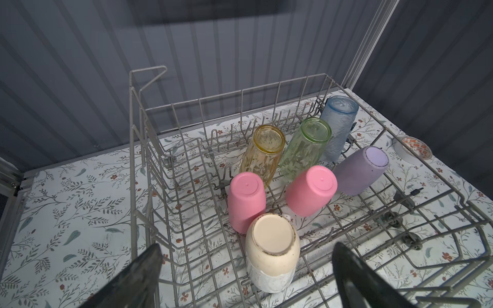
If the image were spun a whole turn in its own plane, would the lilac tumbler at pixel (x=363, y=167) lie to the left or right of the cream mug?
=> right
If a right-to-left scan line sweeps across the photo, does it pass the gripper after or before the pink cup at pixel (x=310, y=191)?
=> after
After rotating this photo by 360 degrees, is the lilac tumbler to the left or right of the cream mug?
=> right
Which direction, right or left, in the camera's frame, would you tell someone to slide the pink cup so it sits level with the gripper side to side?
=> left
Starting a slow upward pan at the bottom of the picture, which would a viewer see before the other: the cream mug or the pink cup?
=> the cream mug
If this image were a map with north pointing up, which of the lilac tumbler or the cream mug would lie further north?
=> the lilac tumbler
